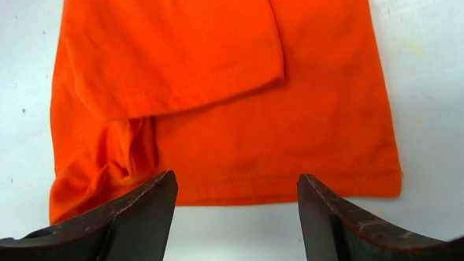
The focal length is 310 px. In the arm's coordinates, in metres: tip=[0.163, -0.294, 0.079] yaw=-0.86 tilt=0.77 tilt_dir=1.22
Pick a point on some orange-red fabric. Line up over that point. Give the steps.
Orange-red fabric: at (223, 69)
Where the gripper would land: (281, 150)
Gap right in the picture ≈ -0.042 m
Gap up in the picture ≈ 0.052 m
Picture right, in the arm's axes = (cos(yaw), sin(yaw)) = (cos(-0.86), sin(-0.86)) = (0.652, -0.758)
Picture up, in the arm's axes = (-sin(yaw), cos(yaw)) = (0.758, 0.652)
Move = gap right × picture right + gap up × picture up = -0.042 × (0.652, -0.758) + 0.052 × (0.758, 0.652) = (0.012, 0.066) m
Target = tip + move = (0.163, -0.294) + (0.012, 0.066) = (0.175, -0.228) m
Distance to move = √(0.012² + 0.066²) = 0.067 m
Lined up before the move (within 0.02 m)? 0.067 ≥ 0.02, so no
